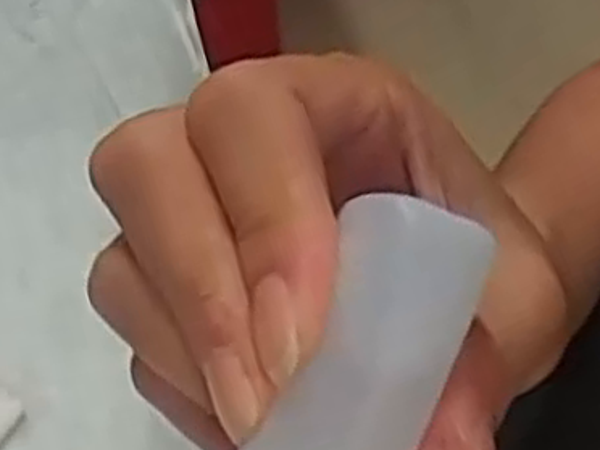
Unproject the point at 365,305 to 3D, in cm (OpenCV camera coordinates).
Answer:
(0.8, 1.0, 14.7)

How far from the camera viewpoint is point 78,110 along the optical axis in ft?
1.274

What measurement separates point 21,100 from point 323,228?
26.4 cm

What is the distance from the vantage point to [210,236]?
0.161m

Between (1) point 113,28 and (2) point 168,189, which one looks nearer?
(2) point 168,189

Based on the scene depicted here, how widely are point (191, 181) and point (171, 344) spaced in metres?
0.026

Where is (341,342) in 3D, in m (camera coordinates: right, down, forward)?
(0.005, 0.015, 0.147)

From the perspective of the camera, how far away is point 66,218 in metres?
0.360

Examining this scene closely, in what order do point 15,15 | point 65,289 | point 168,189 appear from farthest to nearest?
1. point 15,15
2. point 65,289
3. point 168,189

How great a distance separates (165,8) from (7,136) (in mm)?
93

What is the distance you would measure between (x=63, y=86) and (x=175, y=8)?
0.063 m

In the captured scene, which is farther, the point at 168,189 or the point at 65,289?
the point at 65,289

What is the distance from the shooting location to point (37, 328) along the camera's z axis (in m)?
0.327

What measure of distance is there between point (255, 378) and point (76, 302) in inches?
7.40

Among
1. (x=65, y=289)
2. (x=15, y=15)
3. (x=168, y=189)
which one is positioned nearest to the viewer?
(x=168, y=189)

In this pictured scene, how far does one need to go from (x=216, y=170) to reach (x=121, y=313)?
3.0cm

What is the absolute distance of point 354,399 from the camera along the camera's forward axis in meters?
0.145

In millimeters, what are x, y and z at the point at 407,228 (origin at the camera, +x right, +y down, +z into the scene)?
(14, 0, 149)

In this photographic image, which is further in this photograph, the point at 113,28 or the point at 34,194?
the point at 113,28

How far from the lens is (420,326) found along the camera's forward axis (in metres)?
0.147

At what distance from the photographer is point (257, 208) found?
0.157 meters

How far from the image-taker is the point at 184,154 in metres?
0.162

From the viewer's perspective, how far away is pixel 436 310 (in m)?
0.147
